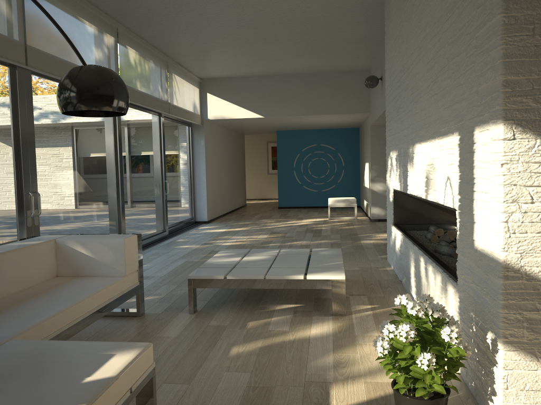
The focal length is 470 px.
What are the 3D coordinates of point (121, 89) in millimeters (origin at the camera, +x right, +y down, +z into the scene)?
(-600, -433, 1891)

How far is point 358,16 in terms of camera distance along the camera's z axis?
5.98 m

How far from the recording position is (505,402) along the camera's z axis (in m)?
1.91

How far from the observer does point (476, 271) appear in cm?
218

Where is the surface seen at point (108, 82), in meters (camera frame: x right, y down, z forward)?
(-0.64, -0.45, 1.84)

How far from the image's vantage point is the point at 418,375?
189 cm

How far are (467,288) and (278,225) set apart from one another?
6.97 metres

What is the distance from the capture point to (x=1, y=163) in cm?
392

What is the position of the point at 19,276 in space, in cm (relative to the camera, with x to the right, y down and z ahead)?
(-162, 52, 303)

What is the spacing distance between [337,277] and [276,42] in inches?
185

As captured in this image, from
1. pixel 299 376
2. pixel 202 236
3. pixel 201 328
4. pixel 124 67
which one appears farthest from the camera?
pixel 202 236

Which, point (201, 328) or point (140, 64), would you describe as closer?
point (201, 328)

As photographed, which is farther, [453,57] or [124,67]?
[124,67]

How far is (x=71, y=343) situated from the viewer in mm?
2079

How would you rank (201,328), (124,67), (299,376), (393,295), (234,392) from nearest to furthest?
(234,392), (299,376), (201,328), (393,295), (124,67)

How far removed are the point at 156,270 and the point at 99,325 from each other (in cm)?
188

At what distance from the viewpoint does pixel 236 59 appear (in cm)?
818

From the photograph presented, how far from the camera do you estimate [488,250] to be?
2.00 meters

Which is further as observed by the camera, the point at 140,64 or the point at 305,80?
the point at 305,80

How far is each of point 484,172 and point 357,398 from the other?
48.0 inches

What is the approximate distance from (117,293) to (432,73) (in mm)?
2578

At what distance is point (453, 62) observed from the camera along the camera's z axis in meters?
2.52

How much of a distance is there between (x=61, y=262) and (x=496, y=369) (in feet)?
9.49
